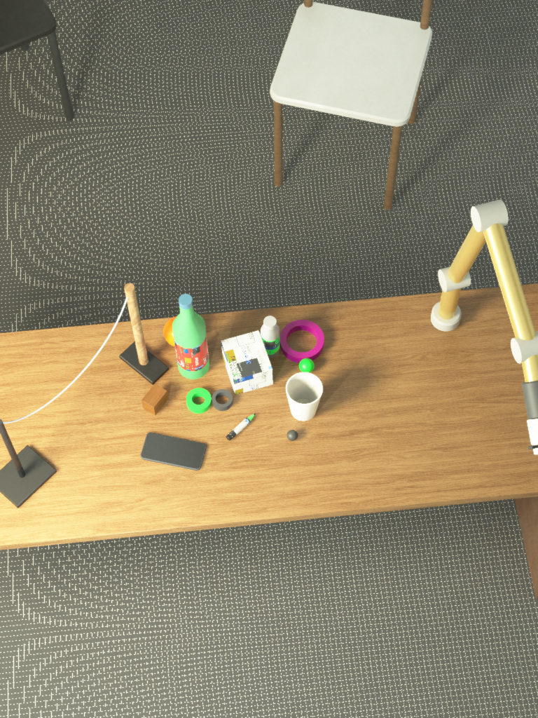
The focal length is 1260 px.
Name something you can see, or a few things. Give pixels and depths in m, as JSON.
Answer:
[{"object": "cup", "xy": [304, 395], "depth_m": 2.976}]

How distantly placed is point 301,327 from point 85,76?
1868mm

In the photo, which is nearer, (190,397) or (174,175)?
(190,397)

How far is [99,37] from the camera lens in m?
4.60

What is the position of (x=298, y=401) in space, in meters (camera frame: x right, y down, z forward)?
(0.069, 0.101, 2.985)

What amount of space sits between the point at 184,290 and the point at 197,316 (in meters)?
1.23

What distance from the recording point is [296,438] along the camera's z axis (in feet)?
9.60

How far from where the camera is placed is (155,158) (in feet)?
14.20

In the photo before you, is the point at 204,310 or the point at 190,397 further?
the point at 204,310

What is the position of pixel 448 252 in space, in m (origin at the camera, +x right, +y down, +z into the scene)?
(0.590, -0.351, 4.132)

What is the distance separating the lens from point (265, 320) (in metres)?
2.94

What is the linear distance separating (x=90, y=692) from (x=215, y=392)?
1015 millimetres

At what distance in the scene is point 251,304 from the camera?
404.0cm

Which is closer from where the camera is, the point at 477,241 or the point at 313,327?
the point at 477,241

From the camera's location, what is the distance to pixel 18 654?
137.51 inches

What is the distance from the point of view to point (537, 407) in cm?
259.3

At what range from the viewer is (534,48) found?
4.56 metres

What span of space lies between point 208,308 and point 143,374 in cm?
104.8
